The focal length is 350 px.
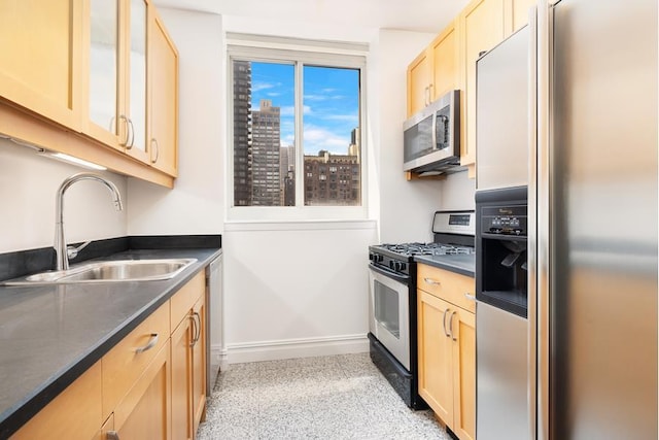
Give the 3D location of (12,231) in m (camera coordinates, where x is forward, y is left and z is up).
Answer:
(1.33, 1.21, -0.04)

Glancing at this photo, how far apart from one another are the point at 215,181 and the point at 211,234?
0.39m

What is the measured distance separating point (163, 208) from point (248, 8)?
60.3 inches

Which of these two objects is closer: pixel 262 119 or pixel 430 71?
pixel 430 71

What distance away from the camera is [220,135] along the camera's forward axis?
2.58m

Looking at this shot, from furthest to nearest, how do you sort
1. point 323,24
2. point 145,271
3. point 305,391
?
1. point 323,24
2. point 305,391
3. point 145,271

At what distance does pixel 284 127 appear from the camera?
3018 mm

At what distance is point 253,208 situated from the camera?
292 centimetres

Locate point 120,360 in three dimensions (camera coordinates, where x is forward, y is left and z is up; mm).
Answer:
(747, 446, -300)

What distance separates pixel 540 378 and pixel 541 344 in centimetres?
10

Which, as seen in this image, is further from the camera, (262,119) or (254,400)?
(262,119)

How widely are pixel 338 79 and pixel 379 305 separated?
198 centimetres

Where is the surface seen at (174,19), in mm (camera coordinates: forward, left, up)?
(2502, 1111, 1440)

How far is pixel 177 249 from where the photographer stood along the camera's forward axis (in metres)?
2.45

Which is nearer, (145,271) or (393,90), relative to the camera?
(145,271)

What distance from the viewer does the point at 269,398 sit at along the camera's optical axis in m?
2.12

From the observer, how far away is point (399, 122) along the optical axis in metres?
2.81

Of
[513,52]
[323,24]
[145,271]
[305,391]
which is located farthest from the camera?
[323,24]

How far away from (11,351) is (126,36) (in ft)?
4.63

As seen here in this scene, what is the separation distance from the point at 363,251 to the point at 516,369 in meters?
1.76

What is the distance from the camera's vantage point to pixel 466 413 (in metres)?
1.54

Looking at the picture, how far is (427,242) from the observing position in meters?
2.81

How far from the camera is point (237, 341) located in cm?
268
